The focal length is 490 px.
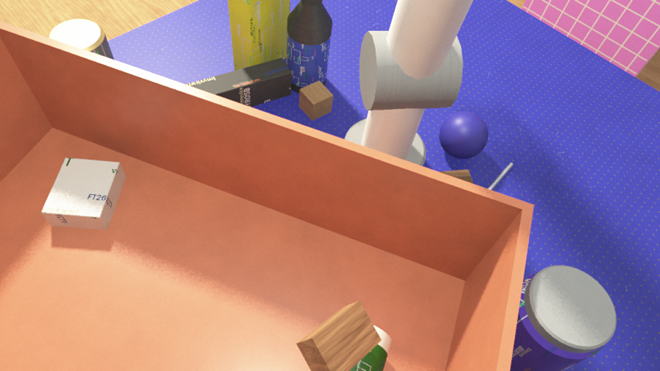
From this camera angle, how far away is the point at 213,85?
2.210ft

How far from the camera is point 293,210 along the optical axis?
0.605 metres

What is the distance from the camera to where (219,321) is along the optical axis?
1.754 feet

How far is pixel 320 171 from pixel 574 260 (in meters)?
0.358

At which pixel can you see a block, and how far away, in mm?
(339, 340), 427 mm

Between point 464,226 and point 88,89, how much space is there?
0.446 metres

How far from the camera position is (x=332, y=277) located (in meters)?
0.576

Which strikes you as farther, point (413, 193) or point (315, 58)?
point (315, 58)

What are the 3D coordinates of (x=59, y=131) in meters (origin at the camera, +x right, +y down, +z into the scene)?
(-0.368, -0.074, 0.659)

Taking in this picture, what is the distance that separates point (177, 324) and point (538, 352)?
14.37 inches

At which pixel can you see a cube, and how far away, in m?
(315,100), 0.691 m

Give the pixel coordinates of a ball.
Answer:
(463, 135)

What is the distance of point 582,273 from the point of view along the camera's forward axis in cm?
44.4

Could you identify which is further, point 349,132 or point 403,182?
point 349,132

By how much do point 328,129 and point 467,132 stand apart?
195mm

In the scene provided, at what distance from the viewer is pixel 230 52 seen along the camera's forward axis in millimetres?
781

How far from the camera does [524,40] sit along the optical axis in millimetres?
869

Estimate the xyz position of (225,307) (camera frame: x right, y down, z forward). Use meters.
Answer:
(-0.118, 0.137, 0.544)

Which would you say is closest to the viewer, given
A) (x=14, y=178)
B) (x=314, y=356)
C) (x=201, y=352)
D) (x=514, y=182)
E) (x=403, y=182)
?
(x=314, y=356)

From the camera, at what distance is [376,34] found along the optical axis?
0.513 metres
